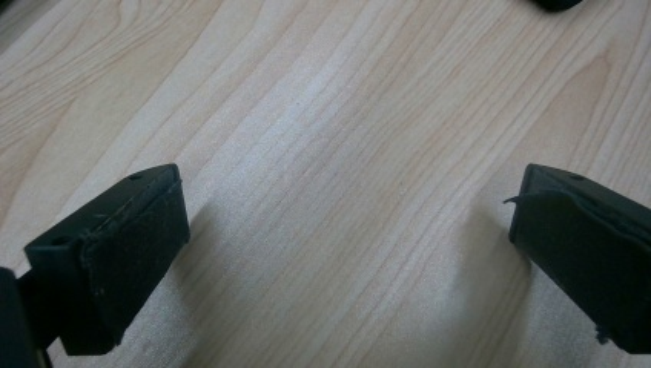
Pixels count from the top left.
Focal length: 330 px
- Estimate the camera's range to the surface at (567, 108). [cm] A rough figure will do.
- 11 cm.
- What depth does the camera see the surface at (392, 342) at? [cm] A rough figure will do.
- 9 cm.
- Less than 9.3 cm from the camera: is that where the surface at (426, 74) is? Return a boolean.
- False
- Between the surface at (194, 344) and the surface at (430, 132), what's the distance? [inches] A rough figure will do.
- 4 in.
